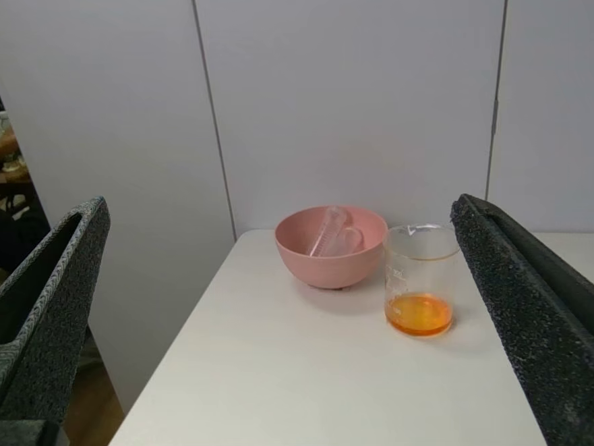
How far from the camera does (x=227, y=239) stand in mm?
793

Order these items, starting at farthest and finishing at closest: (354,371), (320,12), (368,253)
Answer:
(320,12) → (368,253) → (354,371)

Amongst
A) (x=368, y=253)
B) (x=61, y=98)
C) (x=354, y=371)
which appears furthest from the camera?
(x=61, y=98)

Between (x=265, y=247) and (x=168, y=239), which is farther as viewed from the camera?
(x=168, y=239)

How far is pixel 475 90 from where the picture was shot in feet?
1.983

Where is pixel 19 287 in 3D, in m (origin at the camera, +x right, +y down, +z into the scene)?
(-0.055, 0.013, 0.081)

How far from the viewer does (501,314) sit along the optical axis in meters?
0.105

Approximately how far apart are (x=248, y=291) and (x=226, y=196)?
20.0 cm

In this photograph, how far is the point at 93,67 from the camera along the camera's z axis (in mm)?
666

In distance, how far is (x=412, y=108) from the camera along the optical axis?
0.628 metres

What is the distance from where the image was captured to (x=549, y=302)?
3.42 inches

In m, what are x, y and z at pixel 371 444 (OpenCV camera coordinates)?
(0.066, 0.197, 0.394)

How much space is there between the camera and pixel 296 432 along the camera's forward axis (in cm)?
40.9

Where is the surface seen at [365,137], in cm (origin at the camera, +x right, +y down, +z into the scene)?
(10.0, -12.7, 65.9)

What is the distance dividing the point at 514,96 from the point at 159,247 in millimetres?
634

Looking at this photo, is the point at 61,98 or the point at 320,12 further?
the point at 61,98

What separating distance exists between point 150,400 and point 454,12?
1.921 feet

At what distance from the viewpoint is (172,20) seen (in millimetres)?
613

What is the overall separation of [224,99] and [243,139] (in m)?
0.068

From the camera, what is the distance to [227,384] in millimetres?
467

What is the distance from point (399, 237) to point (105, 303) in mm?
706

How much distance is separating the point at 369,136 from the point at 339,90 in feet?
0.267
